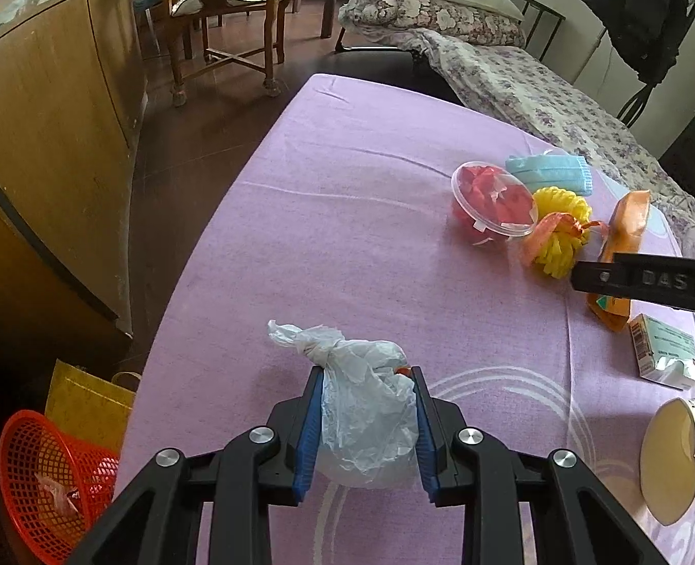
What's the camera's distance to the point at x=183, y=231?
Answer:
About 750 millimeters from the camera.
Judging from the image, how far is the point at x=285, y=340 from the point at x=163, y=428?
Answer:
About 72 millimeters.
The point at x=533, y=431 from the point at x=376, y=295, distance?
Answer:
They're about 109 millimeters apart.
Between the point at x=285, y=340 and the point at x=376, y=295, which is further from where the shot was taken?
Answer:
The point at x=376, y=295 sits farther back.
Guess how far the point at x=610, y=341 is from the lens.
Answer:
Close to 157 millimeters.
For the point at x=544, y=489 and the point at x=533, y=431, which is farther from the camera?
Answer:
I'd go with the point at x=533, y=431.
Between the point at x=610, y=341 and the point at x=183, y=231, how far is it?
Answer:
~869 millimeters
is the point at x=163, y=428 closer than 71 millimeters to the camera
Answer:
nope
